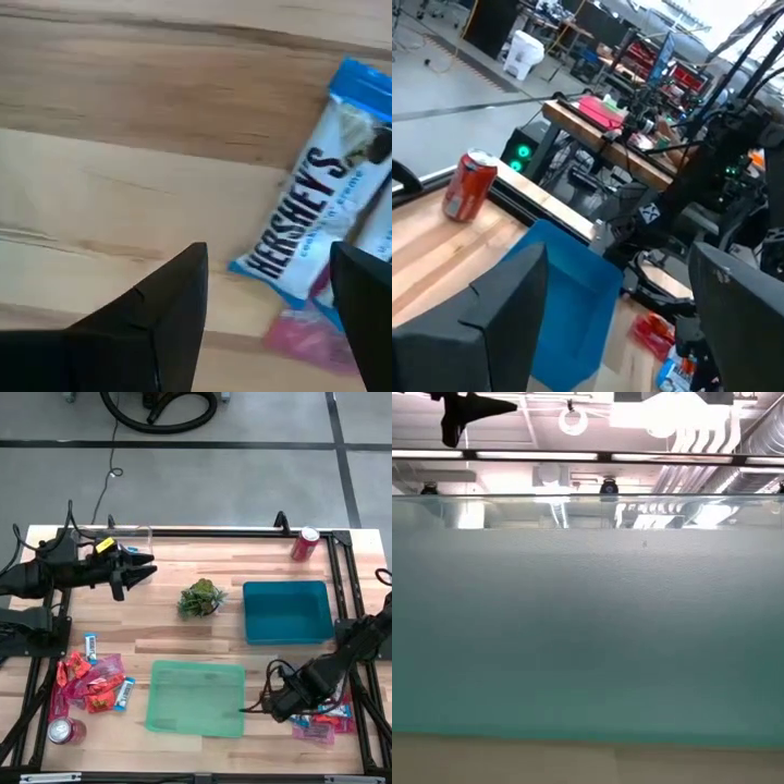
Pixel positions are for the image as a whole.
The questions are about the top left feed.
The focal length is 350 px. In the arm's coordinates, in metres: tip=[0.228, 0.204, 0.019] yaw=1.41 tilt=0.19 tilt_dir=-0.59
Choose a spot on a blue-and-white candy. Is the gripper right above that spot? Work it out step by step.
Blue-and-white candy: at (304, 234)
Where the gripper would land: (275, 214)
Gap right in the image ≈ 0.011 m
Gap up in the image ≈ -0.006 m
Image right, in the arm's axes = (cos(yaw), sin(yaw)) = (cos(1.41), sin(1.41)) = (0.160, 0.987)
Image up, in the arm's axes = (-sin(yaw), cos(yaw)) = (-0.987, 0.160)
Move = gap right × image right + gap up × image up = 0.011 × (0.160, 0.987) + (-0.006) × (-0.987, 0.160) = (0.008, 0.010) m
New position = tip + move = (0.228, 0.204) + (0.008, 0.010) = (0.236, 0.214) m
Length of the move = √(0.008² + 0.010²) = 0.013 m
Lined up (within 0.02 m)? 0.013 < 0.02, so yes
